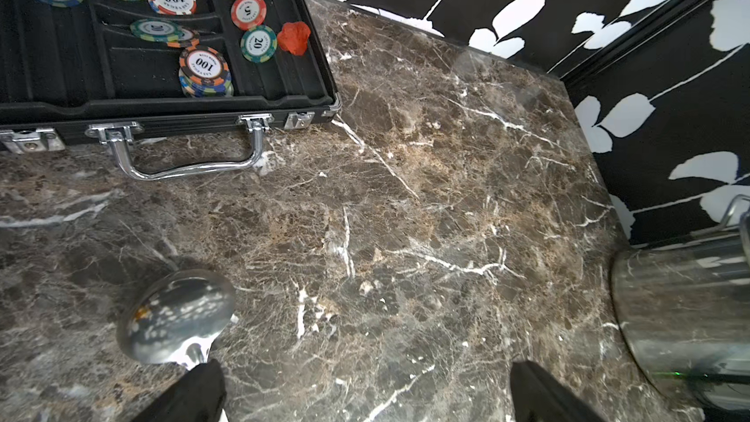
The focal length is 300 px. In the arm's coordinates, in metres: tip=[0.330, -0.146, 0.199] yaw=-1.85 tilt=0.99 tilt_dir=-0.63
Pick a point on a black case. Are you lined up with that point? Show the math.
Black case: at (46, 68)
Spot straight below the gripper: (262, 361)
Gap right in the picture ≈ -0.187 m
Gap up in the picture ≈ 0.189 m
Picture right, in the arm's axes = (cos(yaw), sin(yaw)) = (cos(-1.85), sin(-1.85)) = (-0.276, -0.961)
Picture up, in the arm's axes = (-sin(yaw), cos(yaw)) = (0.961, -0.276)
Move = gap right · picture right + gap up · picture up = -0.187 · (-0.276, -0.961) + 0.189 · (0.961, -0.276) = (0.233, 0.128) m
New position = tip + move = (0.330, -0.146) + (0.233, 0.128) = (0.563, -0.018) m
Length of the move = √(0.233² + 0.128²) = 0.266 m
Lined up (within 0.02 m)? 0.266 ≥ 0.02, so no
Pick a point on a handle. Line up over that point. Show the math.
Handle: at (114, 134)
Spot straight below the gripper: (262, 361)
Gap right in the picture ≈ -0.132 m
Gap up in the picture ≈ 0.143 m
Picture right, in the arm's axes = (cos(yaw), sin(yaw)) = (cos(-1.85), sin(-1.85)) = (-0.276, -0.961)
Picture up, in the arm's axes = (-sin(yaw), cos(yaw)) = (0.961, -0.276)
Move = gap right · picture right + gap up · picture up = -0.132 · (-0.276, -0.961) + 0.143 · (0.961, -0.276) = (0.174, 0.087) m
New position = tip + move = (0.330, -0.146) + (0.174, 0.087) = (0.504, -0.059) m
Length of the move = √(0.174² + 0.087²) = 0.195 m
Lined up before the move (within 0.02 m)? 0.195 ≥ 0.02, so no
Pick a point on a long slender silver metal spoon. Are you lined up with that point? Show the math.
Long slender silver metal spoon: at (170, 328)
Spot straight below the gripper: (262, 361)
Gap right in the picture ≈ -0.067 m
Gap up in the picture ≈ 0.019 m
Picture right, in the arm's axes = (cos(yaw), sin(yaw)) = (cos(-1.85), sin(-1.85)) = (-0.276, -0.961)
Picture up, in the arm's axes = (-sin(yaw), cos(yaw)) = (0.961, -0.276)
Move = gap right · picture right + gap up · picture up = -0.067 · (-0.276, -0.961) + 0.019 · (0.961, -0.276) = (0.037, 0.059) m
New position = tip + move = (0.330, -0.146) + (0.037, 0.059) = (0.367, -0.087) m
Length of the move = √(0.037² + 0.059²) = 0.070 m
Lined up (within 0.02 m)? 0.070 ≥ 0.02, so no
